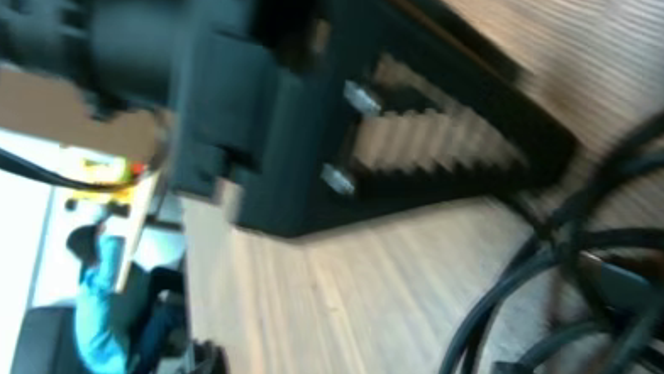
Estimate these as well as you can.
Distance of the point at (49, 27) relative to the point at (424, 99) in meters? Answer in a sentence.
The 3D distance between the point at (424, 99) and the point at (49, 27) comes to 0.098 meters.
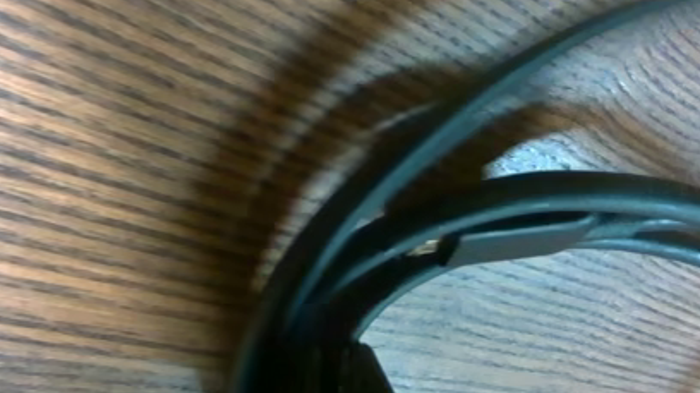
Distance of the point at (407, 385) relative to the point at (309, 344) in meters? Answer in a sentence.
The 3D distance between the point at (309, 344) and the point at (407, 385) comes to 0.032 meters.
